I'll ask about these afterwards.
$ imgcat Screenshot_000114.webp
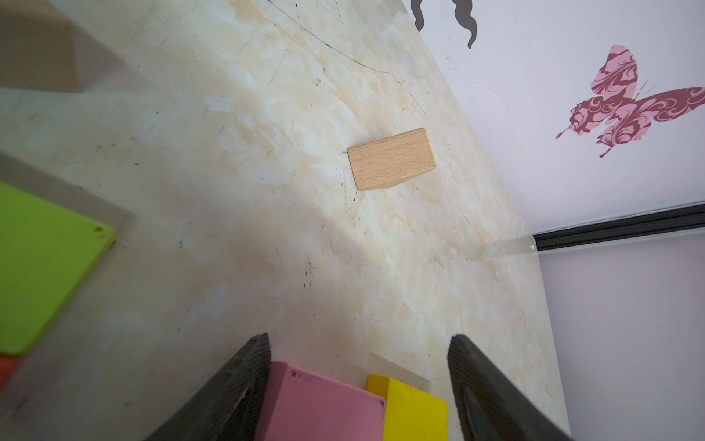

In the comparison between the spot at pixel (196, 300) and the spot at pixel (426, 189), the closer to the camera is the spot at pixel (196, 300).
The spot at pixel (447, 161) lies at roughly 29.2 cm from the camera.
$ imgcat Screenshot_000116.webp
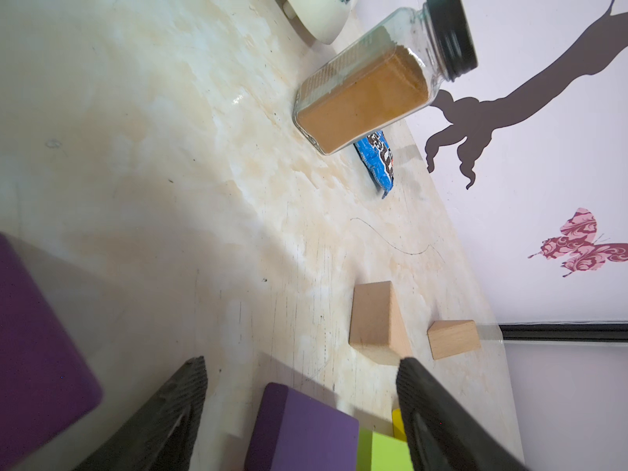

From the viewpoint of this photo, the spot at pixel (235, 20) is 15.3 cm away.
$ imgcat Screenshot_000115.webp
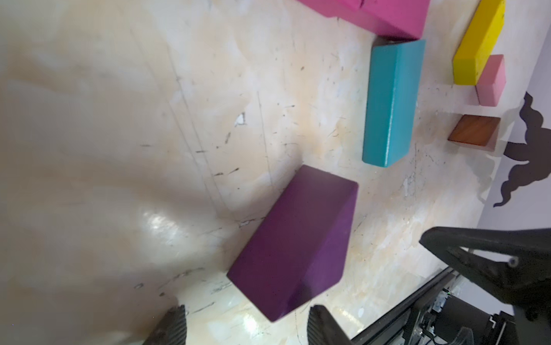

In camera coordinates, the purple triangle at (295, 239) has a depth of 10.2 cm.
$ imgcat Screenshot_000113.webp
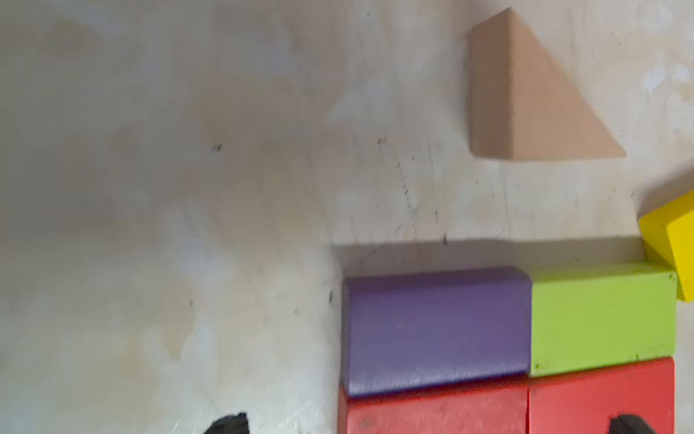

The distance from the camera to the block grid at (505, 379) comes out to 16.4 cm.
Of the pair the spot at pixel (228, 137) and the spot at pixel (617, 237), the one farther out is the spot at pixel (617, 237).
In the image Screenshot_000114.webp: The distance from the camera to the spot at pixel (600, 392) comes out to 44.5 cm.
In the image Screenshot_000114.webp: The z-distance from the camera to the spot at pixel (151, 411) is 7.3 cm.
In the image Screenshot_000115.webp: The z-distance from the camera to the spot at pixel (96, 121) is 6.0 cm.
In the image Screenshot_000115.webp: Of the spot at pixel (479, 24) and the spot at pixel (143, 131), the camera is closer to the spot at pixel (143, 131).
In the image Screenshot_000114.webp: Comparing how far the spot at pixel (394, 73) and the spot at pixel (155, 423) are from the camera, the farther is the spot at pixel (394, 73).
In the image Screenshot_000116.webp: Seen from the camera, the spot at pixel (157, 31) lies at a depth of 11.0 cm.
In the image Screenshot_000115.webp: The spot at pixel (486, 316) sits 39.6 cm from the camera.
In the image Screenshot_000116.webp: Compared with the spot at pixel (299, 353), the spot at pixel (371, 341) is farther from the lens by 2.8 cm.
